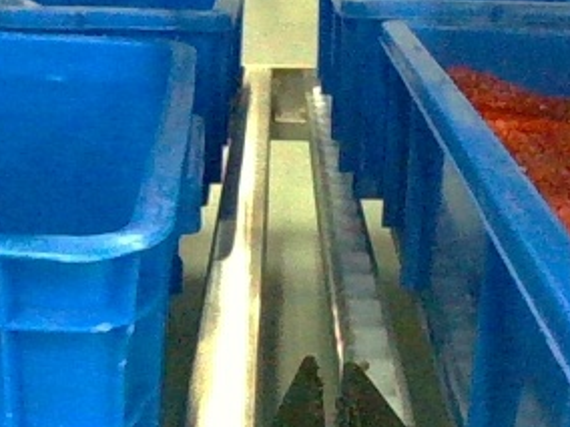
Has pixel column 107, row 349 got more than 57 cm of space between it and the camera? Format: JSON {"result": false}
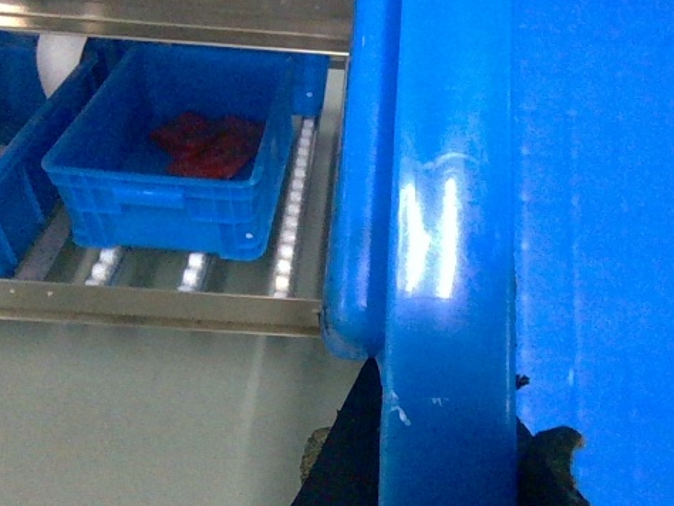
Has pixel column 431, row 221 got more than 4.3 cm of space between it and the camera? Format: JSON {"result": true}
